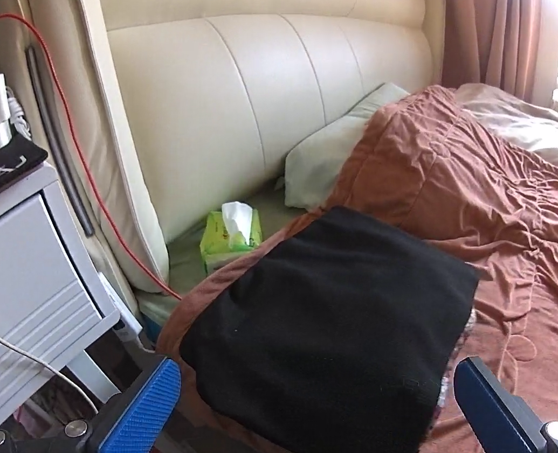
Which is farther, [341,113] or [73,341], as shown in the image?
[341,113]

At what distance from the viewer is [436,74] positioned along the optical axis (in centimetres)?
137.0

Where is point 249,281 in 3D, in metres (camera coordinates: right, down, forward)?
(-0.033, 0.062, 0.370)

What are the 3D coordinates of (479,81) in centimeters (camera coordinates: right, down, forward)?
(95.4, -74.7, 130.3)

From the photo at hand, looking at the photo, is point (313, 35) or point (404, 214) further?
point (313, 35)

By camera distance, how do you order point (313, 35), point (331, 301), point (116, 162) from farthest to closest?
point (313, 35) → point (116, 162) → point (331, 301)

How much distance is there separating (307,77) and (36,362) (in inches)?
26.93

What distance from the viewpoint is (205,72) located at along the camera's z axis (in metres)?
0.490

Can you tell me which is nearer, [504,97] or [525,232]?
[525,232]

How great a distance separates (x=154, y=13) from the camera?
420 mm

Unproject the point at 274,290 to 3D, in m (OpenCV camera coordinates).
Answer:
(-0.006, 0.068, 0.352)

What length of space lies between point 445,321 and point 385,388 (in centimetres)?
10.1

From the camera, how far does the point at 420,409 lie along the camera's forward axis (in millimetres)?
223

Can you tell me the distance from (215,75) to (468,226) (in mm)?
514

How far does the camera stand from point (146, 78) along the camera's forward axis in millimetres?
421

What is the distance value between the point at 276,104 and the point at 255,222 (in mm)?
241

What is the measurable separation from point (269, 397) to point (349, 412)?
2.78 inches

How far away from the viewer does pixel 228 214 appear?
1.700 ft

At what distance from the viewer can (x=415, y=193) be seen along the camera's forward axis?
545 mm

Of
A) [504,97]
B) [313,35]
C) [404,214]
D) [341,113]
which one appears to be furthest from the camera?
[504,97]

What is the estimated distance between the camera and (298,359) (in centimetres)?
27.6

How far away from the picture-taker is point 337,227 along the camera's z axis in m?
0.438

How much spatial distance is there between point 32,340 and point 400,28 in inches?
54.84
